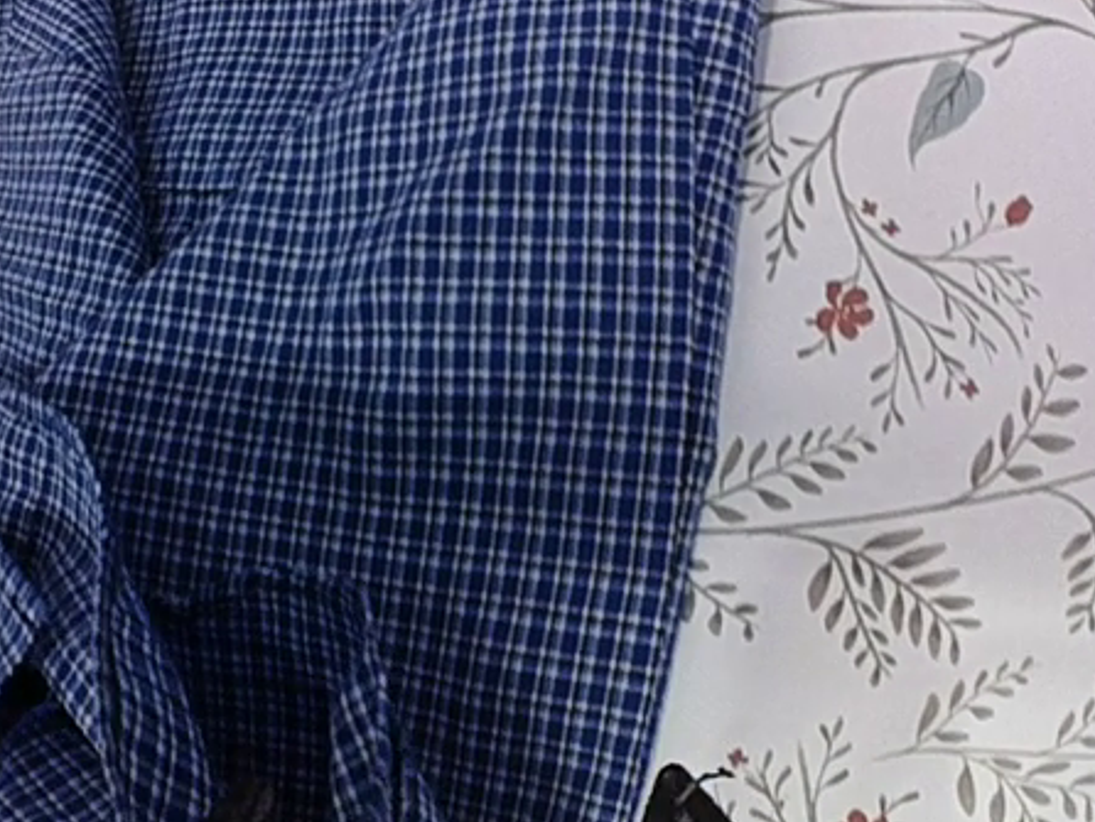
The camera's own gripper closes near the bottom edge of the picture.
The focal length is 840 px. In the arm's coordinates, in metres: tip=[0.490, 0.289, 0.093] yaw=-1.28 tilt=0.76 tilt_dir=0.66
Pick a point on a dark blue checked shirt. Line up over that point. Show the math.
Dark blue checked shirt: pixel (261, 433)
Where the gripper would land: (571, 724)
Error right in the image ≈ -0.067 m
Error up in the image ≈ 0.064 m
Image right, in the arm's axes = (cos(yaw), sin(yaw)) = (cos(-1.28), sin(-1.28)) = (0.287, -0.958)
Image up, in the arm's axes = (-sin(yaw), cos(yaw)) = (0.958, 0.287)
Move = error right × image right + error up × image up = -0.067 × (0.287, -0.958) + 0.064 × (0.958, 0.287) = (0.042, 0.083) m
Goal = tip + move = (0.490, 0.289) + (0.042, 0.083) = (0.532, 0.372) m
Distance to move = √(0.042² + 0.083²) = 0.093 m
Lined up to begin with (within 0.02 m)? 0.093 ≥ 0.02, so no
